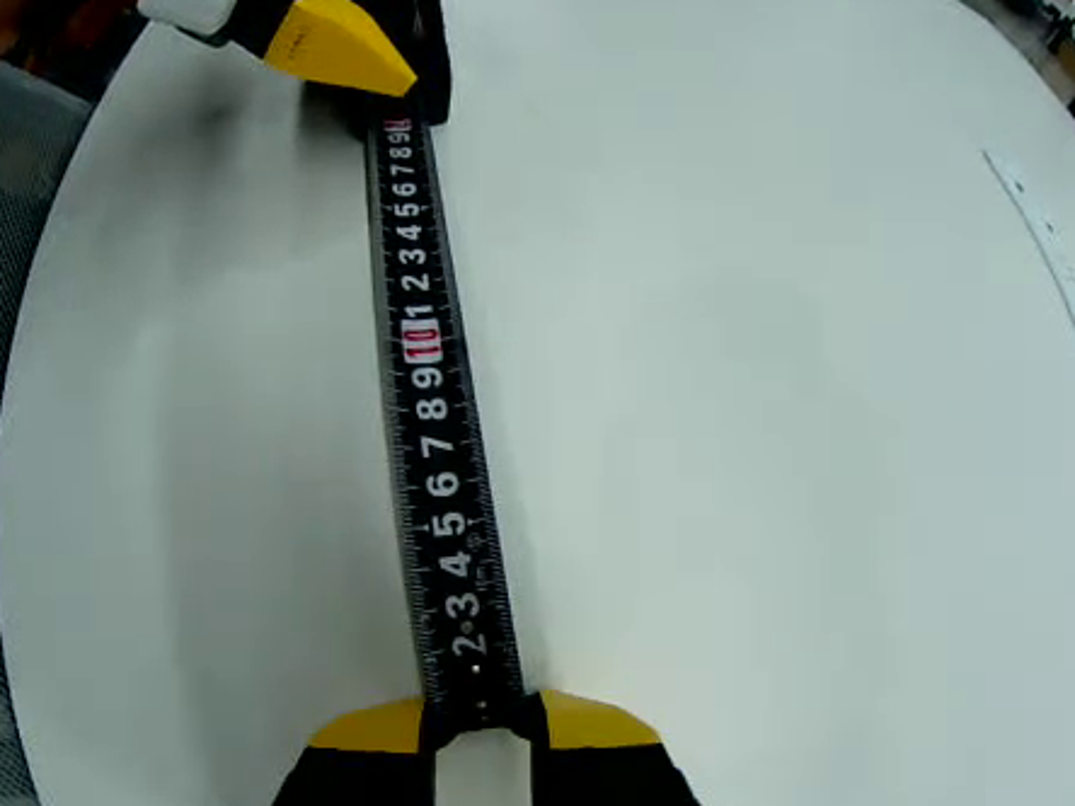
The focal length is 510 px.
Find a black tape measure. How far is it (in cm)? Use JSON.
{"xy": [451, 557], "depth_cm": 11.6}
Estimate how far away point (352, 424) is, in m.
0.144
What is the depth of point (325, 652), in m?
0.130
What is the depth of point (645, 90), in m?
0.172
